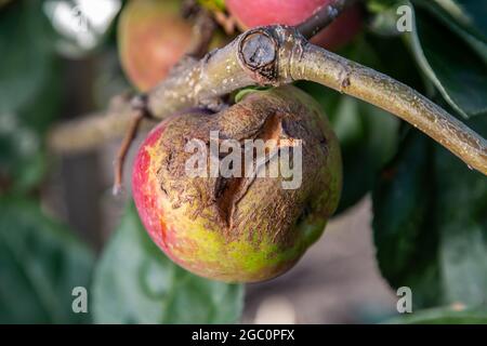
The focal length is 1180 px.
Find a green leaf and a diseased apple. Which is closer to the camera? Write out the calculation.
Green leaf: pixel (156, 284), depth ≈ 48.9 cm
Diseased apple: pixel (242, 200), depth ≈ 37.4 cm
Comparison: 37.4 < 48.9
Closer: diseased apple
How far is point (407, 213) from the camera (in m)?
0.47
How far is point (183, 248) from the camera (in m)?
0.38
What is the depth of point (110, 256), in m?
0.50
